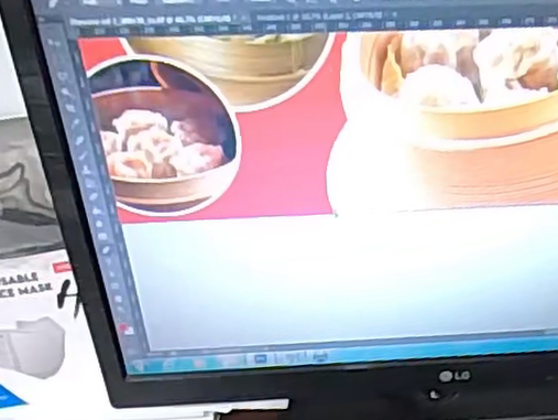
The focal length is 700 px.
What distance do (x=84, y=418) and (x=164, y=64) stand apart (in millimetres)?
275

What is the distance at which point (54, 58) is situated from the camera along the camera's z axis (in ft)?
1.18

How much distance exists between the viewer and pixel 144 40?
35.3cm

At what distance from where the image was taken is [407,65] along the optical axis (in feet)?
1.15

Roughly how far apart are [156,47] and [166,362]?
0.19 meters

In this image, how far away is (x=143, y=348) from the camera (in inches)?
17.08

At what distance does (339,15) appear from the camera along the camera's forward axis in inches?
13.48

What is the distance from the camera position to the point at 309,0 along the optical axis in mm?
340

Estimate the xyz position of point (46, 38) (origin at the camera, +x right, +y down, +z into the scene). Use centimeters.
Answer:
(-10.5, -7.7, 35.3)

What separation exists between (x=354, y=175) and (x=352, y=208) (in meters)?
0.02

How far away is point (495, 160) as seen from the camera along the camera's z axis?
0.37m

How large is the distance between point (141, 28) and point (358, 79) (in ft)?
0.34

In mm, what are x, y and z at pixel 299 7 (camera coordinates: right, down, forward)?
(11, -93, 341)

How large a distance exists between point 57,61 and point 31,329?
0.19 meters

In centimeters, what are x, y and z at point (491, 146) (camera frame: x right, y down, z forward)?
(11.3, -3.4, 36.6)

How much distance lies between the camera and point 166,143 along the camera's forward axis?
37.4 cm

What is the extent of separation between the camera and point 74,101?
0.37 metres

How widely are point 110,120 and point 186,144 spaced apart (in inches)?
1.49
